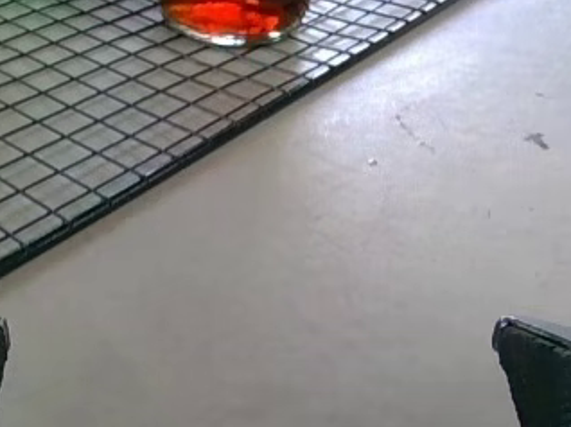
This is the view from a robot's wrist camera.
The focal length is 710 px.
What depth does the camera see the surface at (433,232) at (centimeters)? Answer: The camera is separated from the surface at (433,232) by 18.1 centimeters.
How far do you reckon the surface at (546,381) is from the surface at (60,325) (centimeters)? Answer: The estimated distance from the surface at (60,325) to the surface at (546,381) is 9.0 centimeters.
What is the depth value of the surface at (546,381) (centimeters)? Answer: Seen from the camera, the surface at (546,381) lies at a depth of 9.3 centimeters.
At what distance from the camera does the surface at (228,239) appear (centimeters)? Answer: The distance between the lens and the surface at (228,239) is 16.7 centimeters.
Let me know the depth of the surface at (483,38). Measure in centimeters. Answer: The range from the camera to the surface at (483,38) is 27.3 centimeters.
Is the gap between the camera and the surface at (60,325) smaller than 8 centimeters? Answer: No
